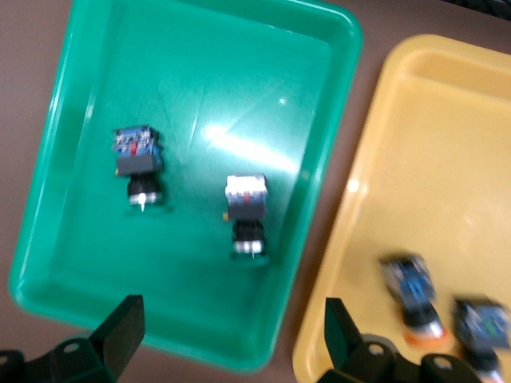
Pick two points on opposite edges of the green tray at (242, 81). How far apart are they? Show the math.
True size ~ 24.9 cm
Edges: (47, 121), (316, 197)
Apparent size = sqrt((316 - 47)**2 + (197 - 121)**2) = 280 px
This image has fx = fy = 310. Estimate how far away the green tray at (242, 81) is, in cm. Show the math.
Distance = focal length * true size / apparent size = 310 * 24.9 / 280 = 27.6 cm
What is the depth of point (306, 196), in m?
0.276
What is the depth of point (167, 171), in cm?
29.8
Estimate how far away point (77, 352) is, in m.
0.103
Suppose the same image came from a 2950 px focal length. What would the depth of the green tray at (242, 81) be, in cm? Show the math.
Distance = focal length * true size / apparent size = 2950 * 24.9 / 280 = 262.3 cm
